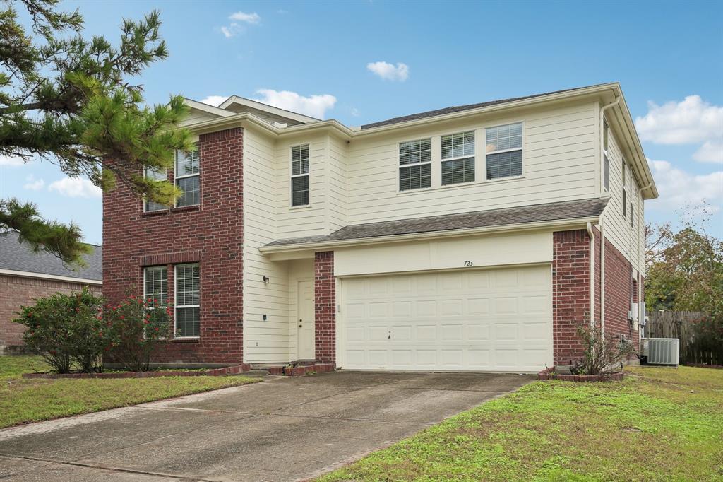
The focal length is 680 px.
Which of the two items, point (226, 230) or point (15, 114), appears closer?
point (15, 114)

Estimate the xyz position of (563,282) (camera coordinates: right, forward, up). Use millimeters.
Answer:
(4034, 13664, -827)

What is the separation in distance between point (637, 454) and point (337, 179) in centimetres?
1197

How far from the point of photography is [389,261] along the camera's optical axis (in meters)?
15.7

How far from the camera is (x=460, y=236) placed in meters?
14.7

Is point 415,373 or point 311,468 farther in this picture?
point 415,373

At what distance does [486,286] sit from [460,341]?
1311mm

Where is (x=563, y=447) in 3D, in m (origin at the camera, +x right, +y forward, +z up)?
(2.09, 7.07, -2.14)

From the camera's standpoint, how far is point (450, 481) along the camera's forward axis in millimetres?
5898

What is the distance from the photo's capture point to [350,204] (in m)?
18.1

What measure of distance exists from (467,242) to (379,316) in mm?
2777

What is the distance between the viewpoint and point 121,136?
28.9ft

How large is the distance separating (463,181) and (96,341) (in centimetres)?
939

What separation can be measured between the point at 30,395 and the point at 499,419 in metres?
8.16

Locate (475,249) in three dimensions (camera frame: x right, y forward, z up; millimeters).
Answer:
(2447, 14656, -189)

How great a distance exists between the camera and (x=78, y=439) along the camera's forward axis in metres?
8.43

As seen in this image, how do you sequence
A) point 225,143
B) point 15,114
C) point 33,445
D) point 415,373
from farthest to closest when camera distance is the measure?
point 225,143 > point 415,373 > point 15,114 > point 33,445

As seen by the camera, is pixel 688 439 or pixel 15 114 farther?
pixel 15 114

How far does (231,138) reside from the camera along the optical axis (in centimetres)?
1689

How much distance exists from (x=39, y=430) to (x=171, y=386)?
11.4ft

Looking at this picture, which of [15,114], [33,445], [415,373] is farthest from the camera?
[415,373]

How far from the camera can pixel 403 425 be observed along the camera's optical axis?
8.52 metres

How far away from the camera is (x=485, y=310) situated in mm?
14617
